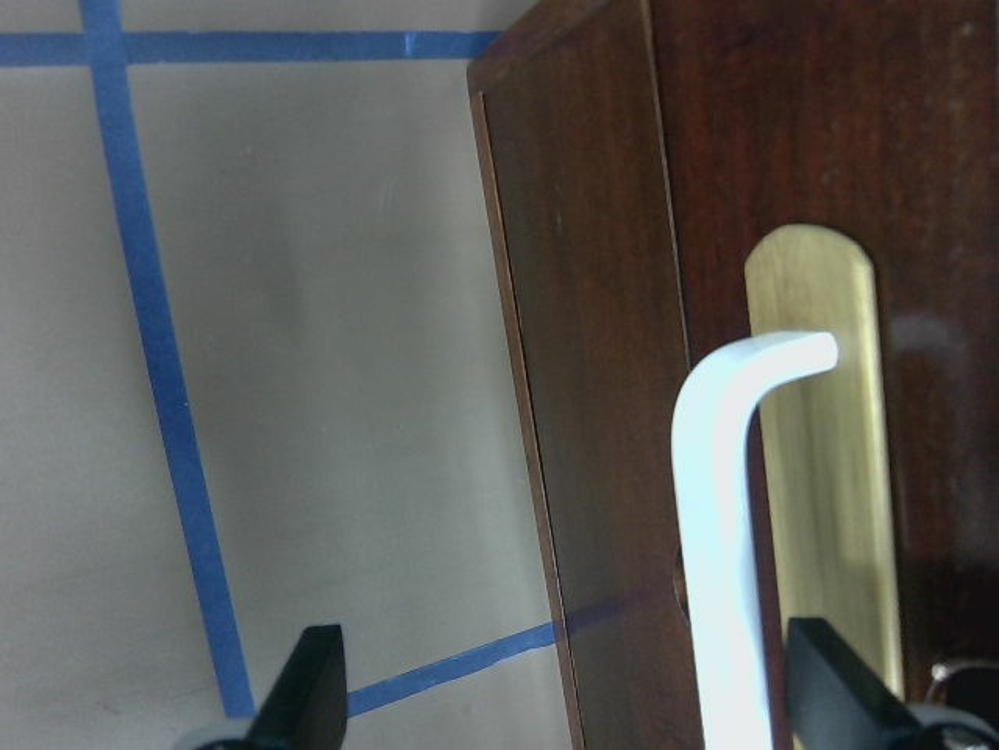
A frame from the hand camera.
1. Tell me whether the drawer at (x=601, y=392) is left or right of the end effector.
right
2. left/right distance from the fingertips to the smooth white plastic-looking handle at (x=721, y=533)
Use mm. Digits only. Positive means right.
28
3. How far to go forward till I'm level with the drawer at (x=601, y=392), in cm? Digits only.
7.5
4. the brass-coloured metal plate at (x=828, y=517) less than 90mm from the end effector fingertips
Yes.
